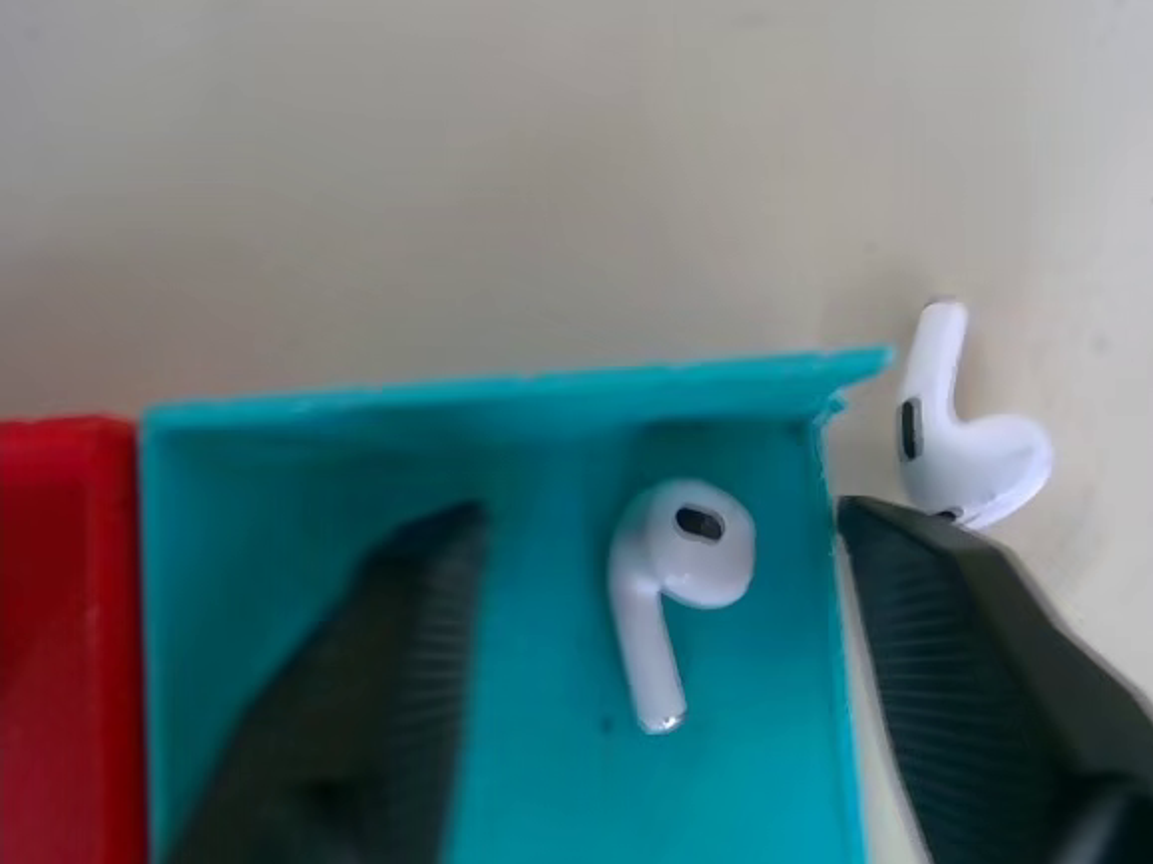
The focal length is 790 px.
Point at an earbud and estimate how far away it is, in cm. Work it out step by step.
Position in the image: (976, 470)
Opposite edges: (908, 358), (1009, 513)
Size in pixels = sqrt((1009 - 908)**2 + (513 - 358)**2) = 185 px
Physical size ~ 2.6 cm
Distance = focal length * physical size / size in pixels = 790 * 2.6 / 185 = 11.1 cm
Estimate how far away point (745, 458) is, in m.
0.108
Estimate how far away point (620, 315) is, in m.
0.114
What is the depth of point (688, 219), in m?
0.117
